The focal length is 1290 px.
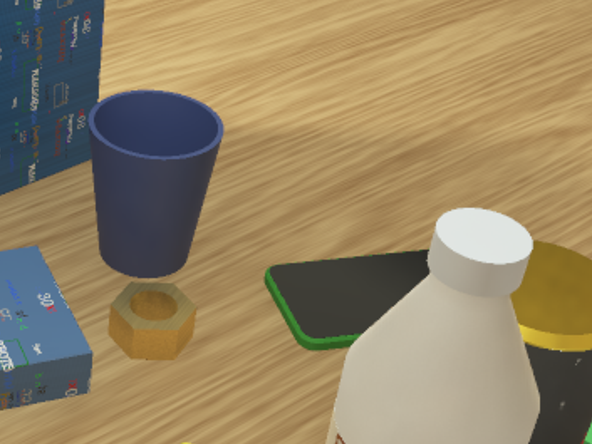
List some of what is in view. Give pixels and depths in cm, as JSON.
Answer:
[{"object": "nut", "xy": [155, 309], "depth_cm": 66.9}]

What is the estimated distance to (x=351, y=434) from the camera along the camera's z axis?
1.443 feet

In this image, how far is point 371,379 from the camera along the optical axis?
16.94 inches

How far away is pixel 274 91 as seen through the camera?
2.952ft

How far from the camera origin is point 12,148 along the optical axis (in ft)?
2.41

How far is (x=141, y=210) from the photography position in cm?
67.0

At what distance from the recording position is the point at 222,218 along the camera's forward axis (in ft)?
2.50

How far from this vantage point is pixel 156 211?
671 mm
